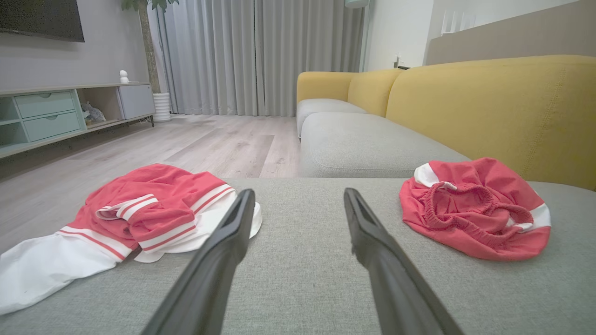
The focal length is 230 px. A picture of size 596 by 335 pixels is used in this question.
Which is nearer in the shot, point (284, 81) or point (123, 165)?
point (123, 165)

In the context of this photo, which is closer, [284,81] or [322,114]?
[322,114]

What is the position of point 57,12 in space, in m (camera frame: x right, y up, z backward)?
(-1.942, 1.338, -1.681)

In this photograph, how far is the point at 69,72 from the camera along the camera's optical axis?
1.914m

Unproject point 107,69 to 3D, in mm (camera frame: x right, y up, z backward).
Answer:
(-2028, 1157, -2333)

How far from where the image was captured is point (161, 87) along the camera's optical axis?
345.3 cm

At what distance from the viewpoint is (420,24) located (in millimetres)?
1748

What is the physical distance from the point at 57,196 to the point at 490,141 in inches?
76.87

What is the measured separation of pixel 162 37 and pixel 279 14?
5.743 ft

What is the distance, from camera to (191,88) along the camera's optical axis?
3.516m

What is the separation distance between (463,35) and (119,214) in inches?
71.17

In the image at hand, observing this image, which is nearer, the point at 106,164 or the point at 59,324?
the point at 59,324

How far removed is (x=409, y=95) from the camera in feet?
4.318

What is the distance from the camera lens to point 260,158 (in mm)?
1736

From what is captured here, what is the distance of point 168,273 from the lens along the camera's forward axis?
0.768 feet

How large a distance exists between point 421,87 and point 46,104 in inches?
93.45

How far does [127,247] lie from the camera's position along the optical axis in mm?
246
